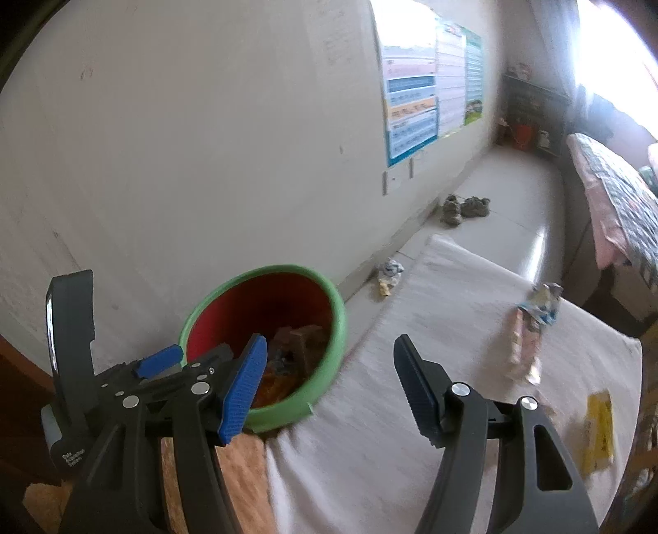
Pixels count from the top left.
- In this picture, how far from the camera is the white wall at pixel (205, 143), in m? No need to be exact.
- Looks like 0.33 m.
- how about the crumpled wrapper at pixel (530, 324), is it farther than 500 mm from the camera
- No.
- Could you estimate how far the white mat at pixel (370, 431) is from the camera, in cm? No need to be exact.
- It's about 24 cm away.
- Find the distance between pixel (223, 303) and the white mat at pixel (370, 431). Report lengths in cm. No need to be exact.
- That's roughly 30 cm.
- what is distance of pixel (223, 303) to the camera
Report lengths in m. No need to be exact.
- 0.40 m, roughly.
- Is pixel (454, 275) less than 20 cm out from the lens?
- No.
